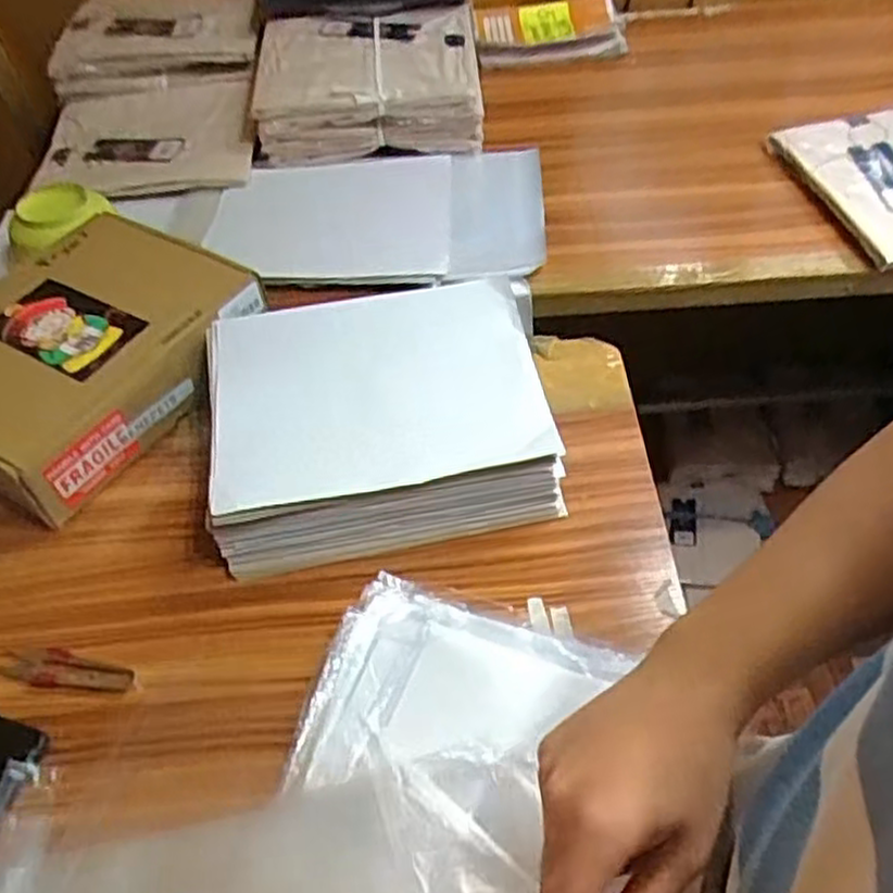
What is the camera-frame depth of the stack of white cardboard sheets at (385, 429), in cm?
66.8
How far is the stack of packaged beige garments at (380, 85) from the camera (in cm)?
100.0
